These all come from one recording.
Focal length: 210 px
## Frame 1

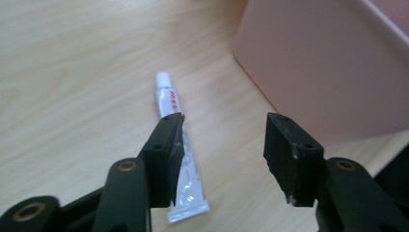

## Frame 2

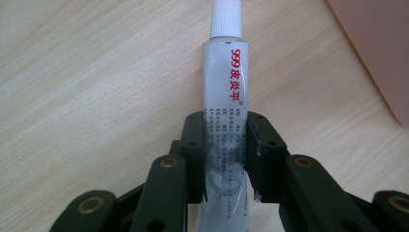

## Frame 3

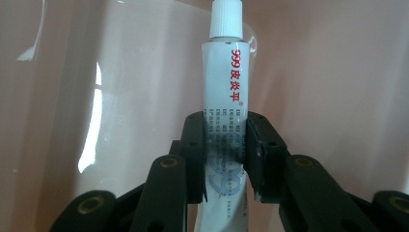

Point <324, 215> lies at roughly 2 inches from the camera.
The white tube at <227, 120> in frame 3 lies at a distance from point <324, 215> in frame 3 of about 2 inches.
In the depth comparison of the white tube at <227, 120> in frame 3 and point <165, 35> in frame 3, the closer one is the white tube at <227, 120> in frame 3.
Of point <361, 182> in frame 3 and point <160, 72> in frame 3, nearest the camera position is point <361, 182> in frame 3.
